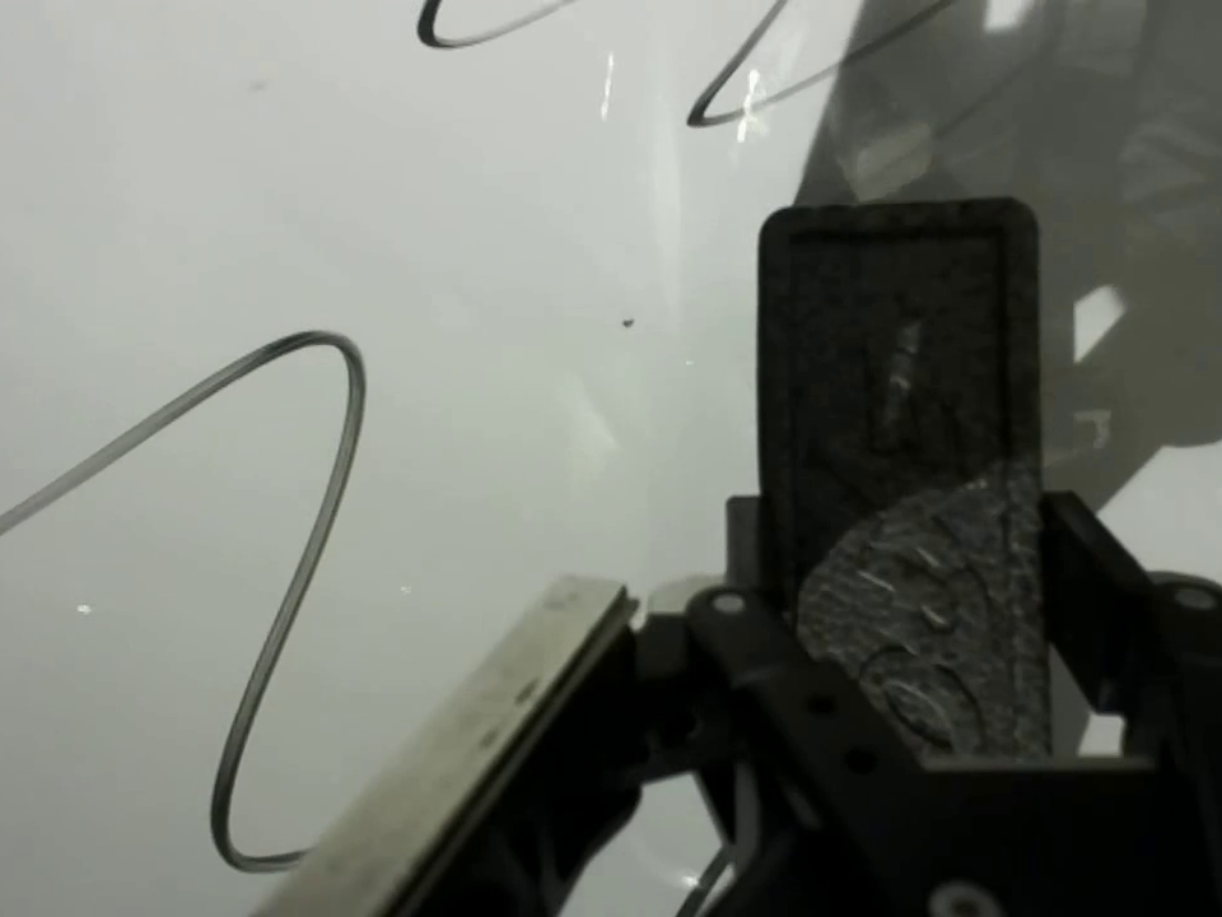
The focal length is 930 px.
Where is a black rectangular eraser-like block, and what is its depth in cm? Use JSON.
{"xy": [896, 282], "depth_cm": 16.1}
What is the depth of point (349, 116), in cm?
22.3
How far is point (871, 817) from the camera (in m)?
0.078
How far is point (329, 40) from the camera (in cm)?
22.4
